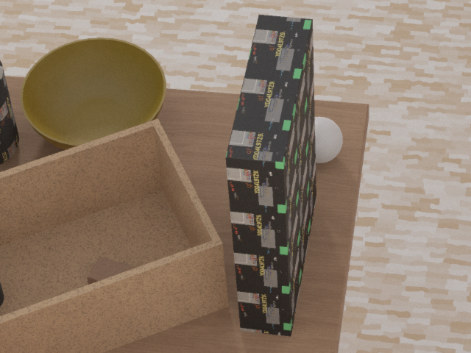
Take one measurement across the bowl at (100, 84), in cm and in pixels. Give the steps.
Actual span ≈ 17.9 cm
Endpoints: (23, 111), (160, 64)
Apparent span = √((160 - 23)² + (111 - 64)²) = 145 px
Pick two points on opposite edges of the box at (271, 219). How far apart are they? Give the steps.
Actual span ≈ 36.4 cm
Endpoints: (267, 15), (274, 333)
Apparent span = √((274 - 267)² + (333 - 15)²) = 318 px
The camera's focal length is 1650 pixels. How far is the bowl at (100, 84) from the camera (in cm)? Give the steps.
Depth = focal length · actual span / apparent span = 1650 · 17.9 / 145 = 203.7 cm
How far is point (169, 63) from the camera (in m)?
3.341
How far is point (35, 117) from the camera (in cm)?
205.1
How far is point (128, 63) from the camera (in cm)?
209.9
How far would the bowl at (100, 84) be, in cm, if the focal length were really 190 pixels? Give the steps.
Depth = focal length · actual span / apparent span = 190 · 17.9 / 145 = 23.5 cm
